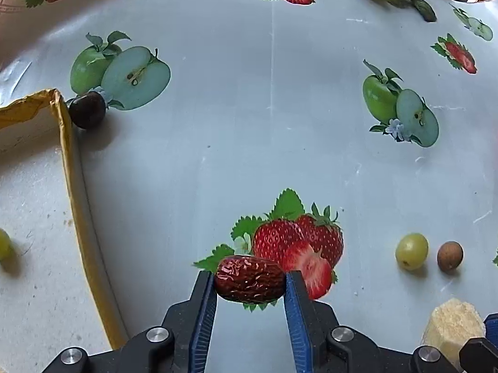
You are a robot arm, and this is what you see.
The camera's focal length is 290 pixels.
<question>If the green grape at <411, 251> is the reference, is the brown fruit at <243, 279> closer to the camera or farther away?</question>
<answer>closer</answer>
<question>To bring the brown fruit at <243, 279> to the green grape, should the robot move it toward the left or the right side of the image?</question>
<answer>right</answer>
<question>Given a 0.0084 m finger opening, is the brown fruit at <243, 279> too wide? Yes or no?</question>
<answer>yes</answer>
